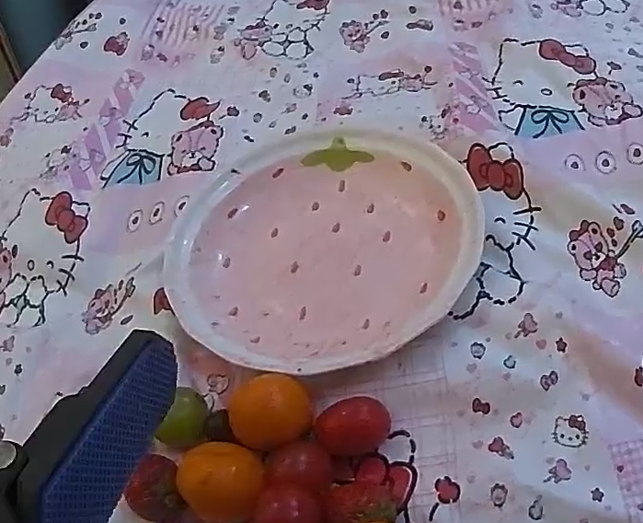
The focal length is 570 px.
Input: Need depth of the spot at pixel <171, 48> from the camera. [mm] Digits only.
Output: 562
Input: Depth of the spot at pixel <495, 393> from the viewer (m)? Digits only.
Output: 0.27
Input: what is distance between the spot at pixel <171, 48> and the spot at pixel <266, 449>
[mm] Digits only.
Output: 451
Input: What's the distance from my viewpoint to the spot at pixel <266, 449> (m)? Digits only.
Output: 0.27
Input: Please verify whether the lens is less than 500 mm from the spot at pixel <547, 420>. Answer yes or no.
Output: Yes.
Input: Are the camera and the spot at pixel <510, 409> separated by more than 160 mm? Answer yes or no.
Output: Yes.
